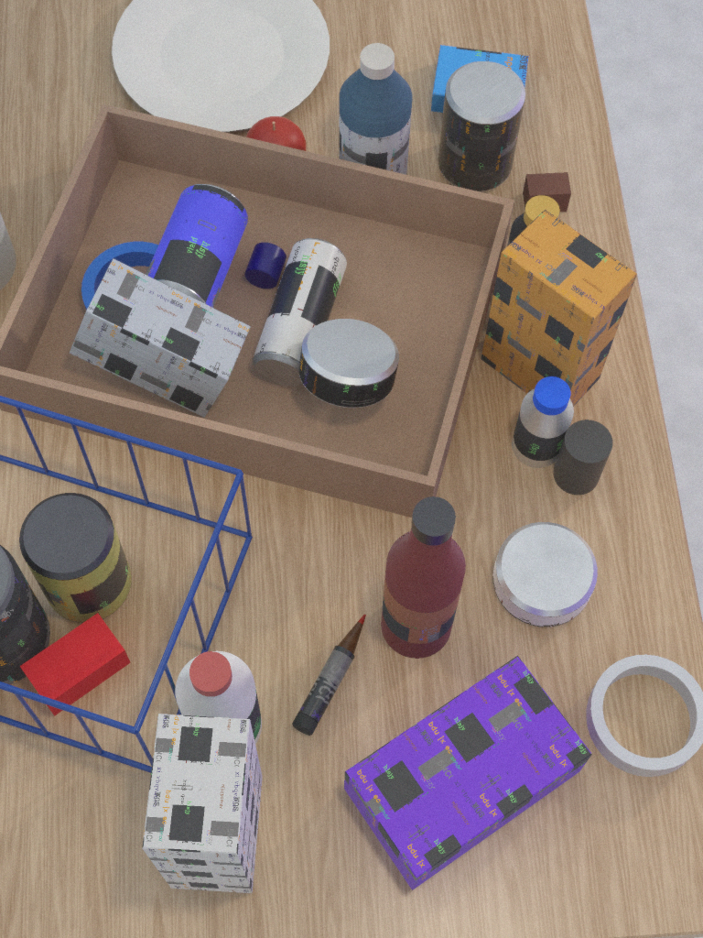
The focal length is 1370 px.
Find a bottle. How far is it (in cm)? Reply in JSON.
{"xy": [219, 689], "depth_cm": 97.7}
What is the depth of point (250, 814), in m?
0.994
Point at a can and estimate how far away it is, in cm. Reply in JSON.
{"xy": [76, 556], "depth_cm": 106.1}
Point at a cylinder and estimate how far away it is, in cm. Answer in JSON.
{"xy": [582, 457], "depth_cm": 115.1}
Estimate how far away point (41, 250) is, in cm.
122.4
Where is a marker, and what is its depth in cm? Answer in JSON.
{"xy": [328, 681], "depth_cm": 111.5}
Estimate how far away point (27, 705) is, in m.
1.028
